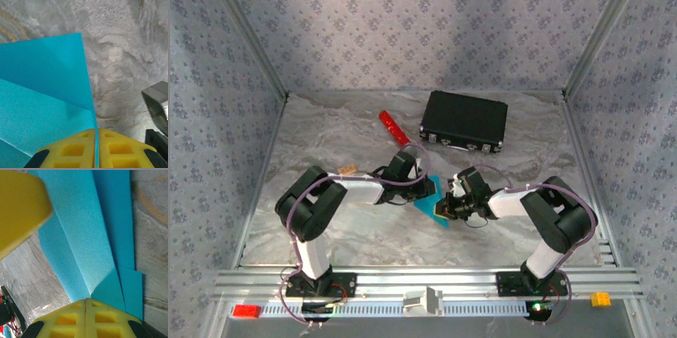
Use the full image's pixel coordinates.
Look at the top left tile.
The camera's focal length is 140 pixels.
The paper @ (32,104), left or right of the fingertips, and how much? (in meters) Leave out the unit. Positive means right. -0.038
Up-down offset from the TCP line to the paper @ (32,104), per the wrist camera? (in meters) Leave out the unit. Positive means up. +0.025
